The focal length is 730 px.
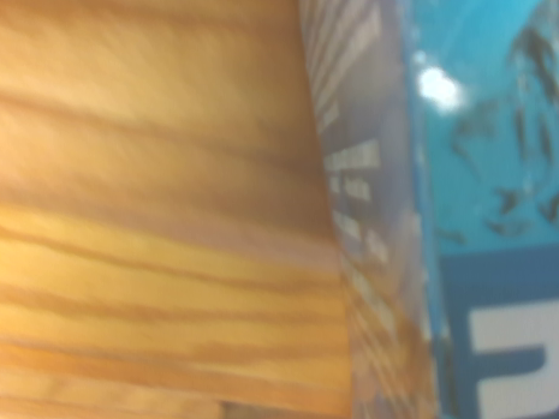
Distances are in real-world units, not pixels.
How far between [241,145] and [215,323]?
0.338m

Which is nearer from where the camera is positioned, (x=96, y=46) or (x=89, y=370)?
(x=96, y=46)

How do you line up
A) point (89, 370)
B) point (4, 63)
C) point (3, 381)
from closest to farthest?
1. point (4, 63)
2. point (89, 370)
3. point (3, 381)

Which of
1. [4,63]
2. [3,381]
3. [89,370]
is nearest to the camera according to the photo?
[4,63]

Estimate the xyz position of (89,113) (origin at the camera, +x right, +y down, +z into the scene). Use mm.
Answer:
(-42, -21, 159)

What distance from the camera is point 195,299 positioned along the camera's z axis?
1.614 feet

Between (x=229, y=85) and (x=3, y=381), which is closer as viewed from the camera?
(x=229, y=85)

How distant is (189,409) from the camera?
834mm

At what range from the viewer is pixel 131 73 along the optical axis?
16.5 centimetres

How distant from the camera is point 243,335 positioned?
49.6cm

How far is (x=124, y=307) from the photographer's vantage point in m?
0.474

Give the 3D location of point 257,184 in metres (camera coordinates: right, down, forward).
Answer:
(-0.005, -0.006, 0.167)

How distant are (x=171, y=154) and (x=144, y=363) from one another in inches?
13.07

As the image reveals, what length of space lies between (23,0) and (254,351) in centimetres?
36.6

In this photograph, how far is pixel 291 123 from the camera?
17.5 centimetres

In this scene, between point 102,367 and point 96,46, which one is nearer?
point 96,46

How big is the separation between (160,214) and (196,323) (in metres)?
0.338

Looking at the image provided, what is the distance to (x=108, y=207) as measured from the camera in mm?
156

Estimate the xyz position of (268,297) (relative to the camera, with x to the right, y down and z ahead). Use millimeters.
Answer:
(-8, 62, 510)

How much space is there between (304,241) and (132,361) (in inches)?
12.87

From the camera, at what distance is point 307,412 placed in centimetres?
49.8

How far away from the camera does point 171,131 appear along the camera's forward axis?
0.164m

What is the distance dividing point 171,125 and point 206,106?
0.010 metres
